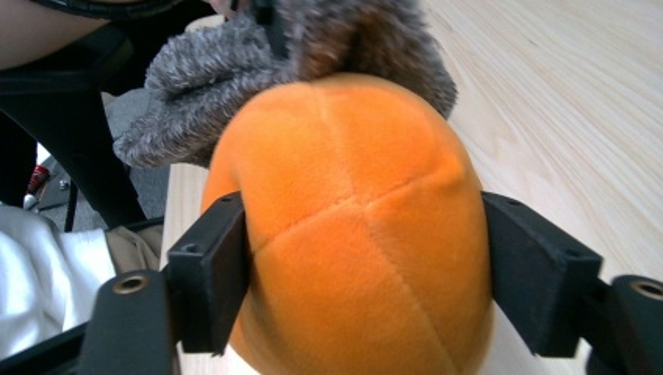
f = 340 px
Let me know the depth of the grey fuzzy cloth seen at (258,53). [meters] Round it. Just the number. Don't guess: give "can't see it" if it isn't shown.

0.12

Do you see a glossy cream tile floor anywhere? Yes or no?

No.

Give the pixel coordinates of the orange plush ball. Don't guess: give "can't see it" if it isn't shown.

(352,235)

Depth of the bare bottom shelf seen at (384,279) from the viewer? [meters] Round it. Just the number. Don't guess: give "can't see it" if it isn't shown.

can't see it

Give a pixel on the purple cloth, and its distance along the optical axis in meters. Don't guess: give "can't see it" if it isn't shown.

can't see it

